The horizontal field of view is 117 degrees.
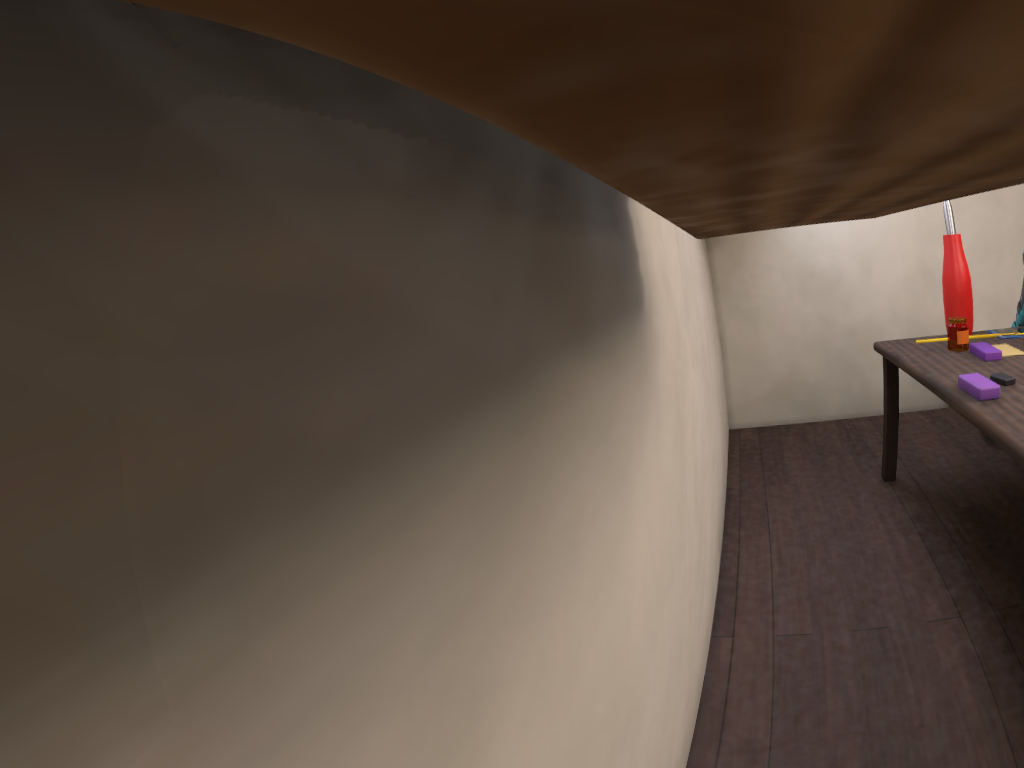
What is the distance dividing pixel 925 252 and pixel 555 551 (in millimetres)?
3674

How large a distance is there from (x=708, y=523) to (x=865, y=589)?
0.792 metres

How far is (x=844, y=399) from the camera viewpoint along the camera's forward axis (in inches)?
117.65

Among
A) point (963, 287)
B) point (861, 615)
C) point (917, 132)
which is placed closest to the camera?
point (917, 132)

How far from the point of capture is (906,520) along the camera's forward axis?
5.552ft

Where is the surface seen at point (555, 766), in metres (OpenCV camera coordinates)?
(0.030, 0.266, 0.277)

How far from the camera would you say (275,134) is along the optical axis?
0.441ft

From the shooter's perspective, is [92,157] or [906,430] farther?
[906,430]

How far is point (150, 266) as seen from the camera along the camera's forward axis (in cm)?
9.8

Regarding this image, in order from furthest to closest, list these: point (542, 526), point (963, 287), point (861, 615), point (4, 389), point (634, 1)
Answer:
point (963, 287)
point (861, 615)
point (542, 526)
point (4, 389)
point (634, 1)

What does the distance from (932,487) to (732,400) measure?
1639 mm

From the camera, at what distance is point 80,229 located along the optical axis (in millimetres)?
80

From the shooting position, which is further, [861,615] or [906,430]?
[906,430]

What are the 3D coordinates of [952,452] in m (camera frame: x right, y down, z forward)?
(2.522, 0.392, 2.067)

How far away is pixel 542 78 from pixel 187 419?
0.109 meters

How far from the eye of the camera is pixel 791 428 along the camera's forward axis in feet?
10.216

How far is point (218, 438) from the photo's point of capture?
0.375 ft

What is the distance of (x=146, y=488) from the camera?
0.307 feet

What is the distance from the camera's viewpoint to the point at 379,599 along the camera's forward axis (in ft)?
0.529

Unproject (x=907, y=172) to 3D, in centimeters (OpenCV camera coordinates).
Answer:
(17.7, -9.5, 16.1)

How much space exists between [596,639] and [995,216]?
3986 mm

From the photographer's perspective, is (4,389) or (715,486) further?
(715,486)

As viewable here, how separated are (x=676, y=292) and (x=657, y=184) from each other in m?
0.945
